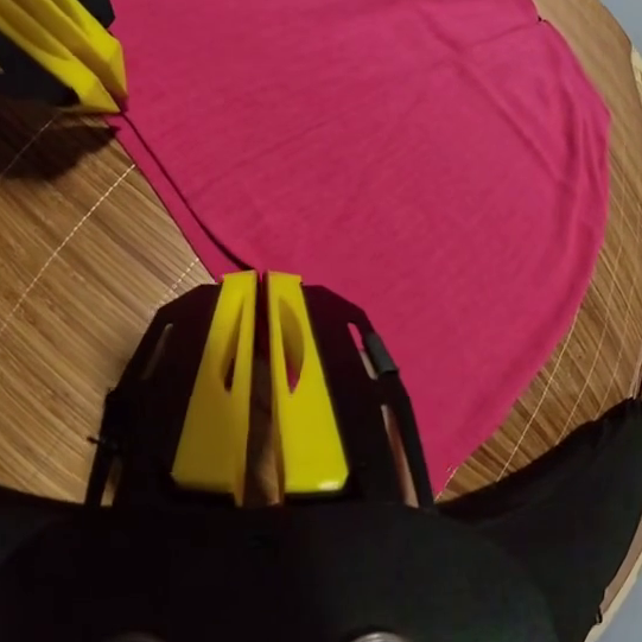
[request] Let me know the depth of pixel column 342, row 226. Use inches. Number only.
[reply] 10
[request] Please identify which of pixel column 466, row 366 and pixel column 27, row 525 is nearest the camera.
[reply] pixel column 27, row 525
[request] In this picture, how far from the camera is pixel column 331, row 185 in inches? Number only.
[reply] 10
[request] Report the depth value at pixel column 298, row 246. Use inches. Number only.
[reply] 10
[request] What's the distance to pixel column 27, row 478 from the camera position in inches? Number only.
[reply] 7
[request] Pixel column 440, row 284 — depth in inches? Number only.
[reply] 11
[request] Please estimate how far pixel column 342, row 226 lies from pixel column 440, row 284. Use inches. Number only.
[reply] 4
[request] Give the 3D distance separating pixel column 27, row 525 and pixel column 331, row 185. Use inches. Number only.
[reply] 14
